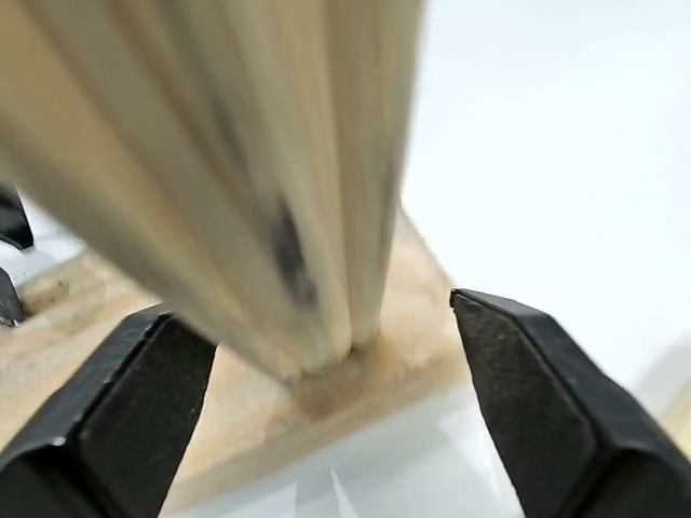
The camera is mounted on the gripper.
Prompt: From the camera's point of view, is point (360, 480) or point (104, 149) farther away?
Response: point (360, 480)

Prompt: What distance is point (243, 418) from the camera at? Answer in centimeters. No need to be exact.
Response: 12 centimeters

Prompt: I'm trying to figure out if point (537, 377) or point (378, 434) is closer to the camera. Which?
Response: point (537, 377)

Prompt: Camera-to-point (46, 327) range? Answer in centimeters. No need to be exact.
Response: 16 centimeters

